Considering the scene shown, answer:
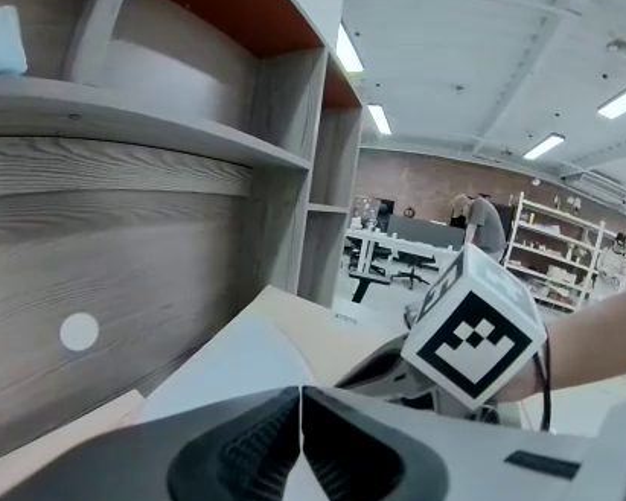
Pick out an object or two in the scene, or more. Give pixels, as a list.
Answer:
- sheet (218, 366)

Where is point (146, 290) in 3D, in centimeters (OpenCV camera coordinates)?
(-23.8, 5.2, 27.9)

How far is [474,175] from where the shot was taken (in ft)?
13.663

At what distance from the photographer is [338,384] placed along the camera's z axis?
0.706 ft

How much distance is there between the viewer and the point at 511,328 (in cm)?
10.2

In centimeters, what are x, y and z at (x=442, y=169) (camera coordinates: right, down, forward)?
(270.9, -173.7, 441.8)

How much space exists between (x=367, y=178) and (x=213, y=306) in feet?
16.810

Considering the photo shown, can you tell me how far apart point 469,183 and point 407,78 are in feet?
8.908

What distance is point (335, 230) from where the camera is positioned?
62.0 centimetres

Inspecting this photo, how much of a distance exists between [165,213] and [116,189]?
7.8 cm

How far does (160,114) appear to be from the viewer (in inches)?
5.49

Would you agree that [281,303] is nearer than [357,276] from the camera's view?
Yes

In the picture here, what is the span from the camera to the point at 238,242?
443 millimetres

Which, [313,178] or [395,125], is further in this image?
[395,125]

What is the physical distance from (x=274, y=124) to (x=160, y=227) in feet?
0.841

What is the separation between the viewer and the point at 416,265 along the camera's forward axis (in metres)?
3.667

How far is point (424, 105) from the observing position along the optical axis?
3.196 meters

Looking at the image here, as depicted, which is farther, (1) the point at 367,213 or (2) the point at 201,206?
(1) the point at 367,213
